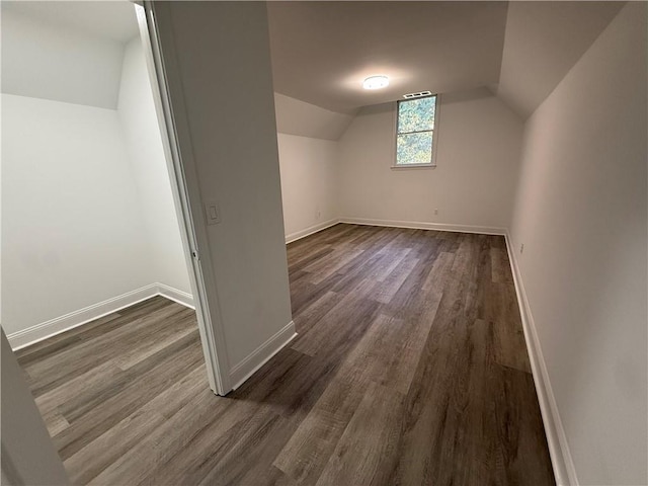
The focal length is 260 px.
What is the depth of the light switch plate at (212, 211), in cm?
135.0
